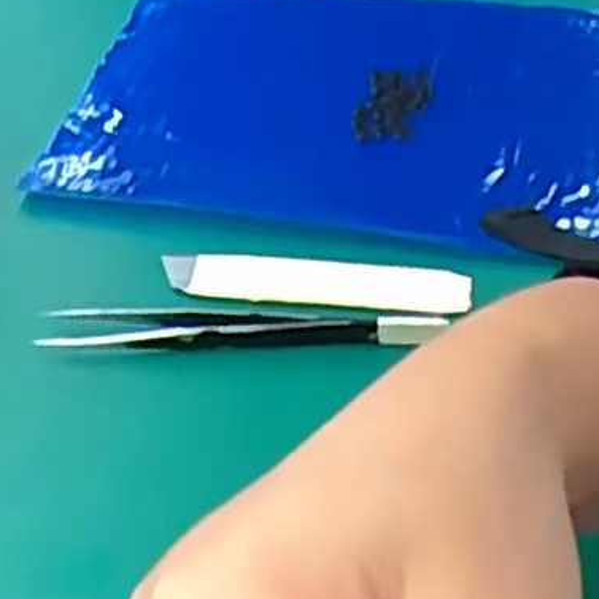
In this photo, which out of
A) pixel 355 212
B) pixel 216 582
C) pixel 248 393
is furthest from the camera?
pixel 355 212

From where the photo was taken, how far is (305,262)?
0.351m

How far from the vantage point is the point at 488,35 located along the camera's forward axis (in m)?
0.417

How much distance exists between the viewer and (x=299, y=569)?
0.491 ft

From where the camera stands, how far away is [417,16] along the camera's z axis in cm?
42.8

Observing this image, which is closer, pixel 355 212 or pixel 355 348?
pixel 355 348

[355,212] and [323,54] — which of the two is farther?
[323,54]

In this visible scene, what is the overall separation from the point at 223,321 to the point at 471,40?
0.170 metres

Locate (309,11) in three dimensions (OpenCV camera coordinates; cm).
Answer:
(0.4, -12.2, 43.9)

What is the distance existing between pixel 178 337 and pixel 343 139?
0.114 m

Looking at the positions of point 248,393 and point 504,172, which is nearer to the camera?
point 248,393

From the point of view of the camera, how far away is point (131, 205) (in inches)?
14.70

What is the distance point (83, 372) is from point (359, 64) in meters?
0.172

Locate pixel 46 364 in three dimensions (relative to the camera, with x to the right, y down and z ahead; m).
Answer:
(-0.079, 0.020, 0.332)

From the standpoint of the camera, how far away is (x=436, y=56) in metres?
0.412

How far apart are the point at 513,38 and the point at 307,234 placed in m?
0.133

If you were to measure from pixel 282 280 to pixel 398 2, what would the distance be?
0.158 metres

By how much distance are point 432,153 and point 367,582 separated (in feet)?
0.841

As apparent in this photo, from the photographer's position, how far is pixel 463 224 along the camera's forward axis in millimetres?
355

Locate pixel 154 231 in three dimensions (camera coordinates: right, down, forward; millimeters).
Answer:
(-51, -24, 368)

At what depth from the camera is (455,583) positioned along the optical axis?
0.153 meters

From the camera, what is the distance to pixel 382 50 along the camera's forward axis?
16.41 inches

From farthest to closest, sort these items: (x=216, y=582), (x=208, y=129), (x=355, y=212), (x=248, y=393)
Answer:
(x=208, y=129) > (x=355, y=212) > (x=248, y=393) > (x=216, y=582)
